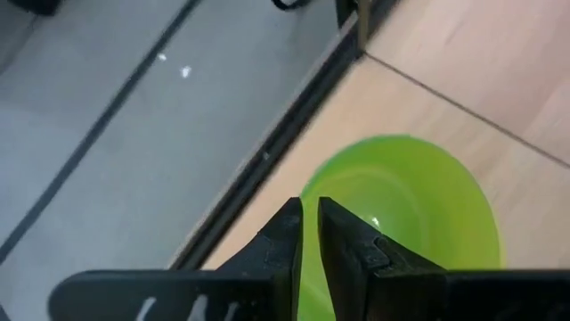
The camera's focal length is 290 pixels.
Estimate depth: the spot at pixel (74, 70). I need it in feet. Round it.

5 ft

I want to know how far the spot at pixel (105, 49) is from the camera. I need it in feet. Round it.

5 ft

Camera-to-spot at pixel (160, 130) range, in feet? Round it.

4 ft

How far away from the viewer does the spot at pixel (66, 264) sit, in feet? Round it.

4 ft

Straight-line distance, the spot at pixel (66, 264) to the spot at pixel (353, 37), in feet? Round it.

5 ft

From the camera's point of view, is the spot at pixel (353, 37) or the spot at pixel (150, 41) farther away?

the spot at pixel (150, 41)

